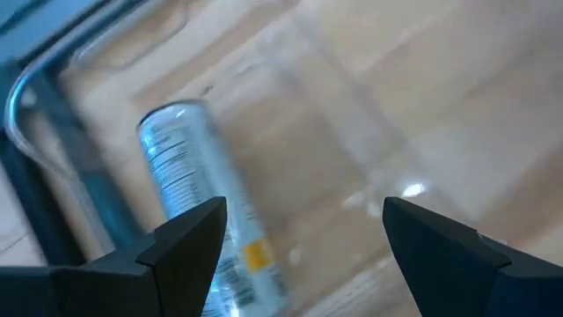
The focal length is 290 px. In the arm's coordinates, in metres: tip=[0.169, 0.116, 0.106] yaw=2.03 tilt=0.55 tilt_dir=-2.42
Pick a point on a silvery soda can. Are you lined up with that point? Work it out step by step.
Silvery soda can: pixel (190, 194)
Where the gripper would land: (321, 211)
Offset right in the picture ≈ -0.081 m
Offset up in the picture ≈ 0.011 m
Picture right, in the arm's axes = (cos(yaw), sin(yaw)) = (cos(2.03), sin(2.03)) = (-0.443, 0.896)
Picture up, in the arm's axes = (-sin(yaw), cos(yaw)) = (-0.896, -0.443)
Move = offset right × picture right + offset up × picture up = -0.081 × (-0.443, 0.896) + 0.011 × (-0.896, -0.443) = (0.026, -0.077) m
Goal = tip + move = (0.169, 0.116) + (0.026, -0.077) = (0.195, 0.039) m
Distance to move = √(0.026² + (-0.077)²) = 0.081 m
Lined up (within 0.02 m)? 0.081 ≥ 0.02, so no
